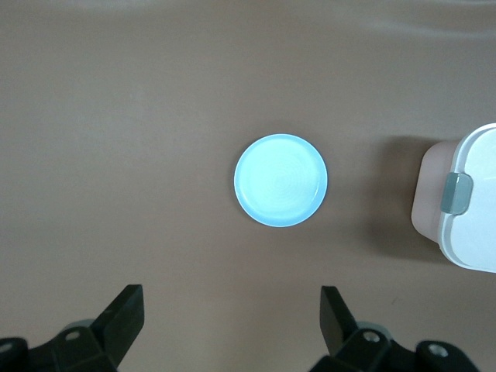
Tell me the width of the blue plate @ [281, 172] in the real world.
About 19cm
